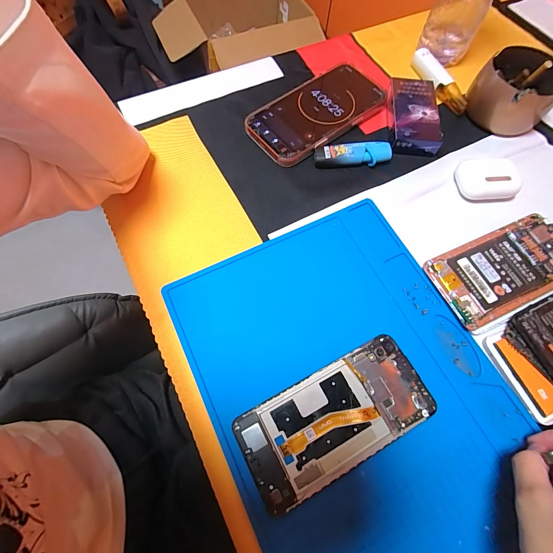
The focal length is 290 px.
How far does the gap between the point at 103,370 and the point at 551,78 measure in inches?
28.53

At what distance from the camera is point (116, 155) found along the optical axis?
25.1 centimetres

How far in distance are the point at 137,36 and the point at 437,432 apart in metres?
1.062

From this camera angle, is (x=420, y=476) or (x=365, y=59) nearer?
(x=420, y=476)

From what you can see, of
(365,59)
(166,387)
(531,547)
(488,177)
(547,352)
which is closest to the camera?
(531,547)

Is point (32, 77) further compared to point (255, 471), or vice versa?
point (255, 471)

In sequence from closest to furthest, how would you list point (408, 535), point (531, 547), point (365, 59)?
point (531, 547) < point (408, 535) < point (365, 59)

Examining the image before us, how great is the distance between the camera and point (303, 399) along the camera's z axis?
0.757ft

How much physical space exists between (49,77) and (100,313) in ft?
1.276

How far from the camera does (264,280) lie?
280mm

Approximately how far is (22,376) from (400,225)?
0.570 meters

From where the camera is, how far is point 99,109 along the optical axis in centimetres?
21.8

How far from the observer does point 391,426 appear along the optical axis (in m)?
0.224

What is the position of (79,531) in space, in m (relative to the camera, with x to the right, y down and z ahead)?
(-0.199, 0.257, 0.286)

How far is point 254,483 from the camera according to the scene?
0.684ft

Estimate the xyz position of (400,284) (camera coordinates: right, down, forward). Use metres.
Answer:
(0.116, 0.008, 0.277)

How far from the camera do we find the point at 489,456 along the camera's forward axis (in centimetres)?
22.5

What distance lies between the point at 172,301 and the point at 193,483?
0.293 m

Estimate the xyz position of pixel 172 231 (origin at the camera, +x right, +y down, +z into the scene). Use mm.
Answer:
(-105, -45, 294)

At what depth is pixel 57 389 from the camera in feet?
1.505

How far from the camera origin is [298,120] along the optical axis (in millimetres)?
341

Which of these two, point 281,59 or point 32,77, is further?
point 281,59

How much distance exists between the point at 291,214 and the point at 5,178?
0.228 metres
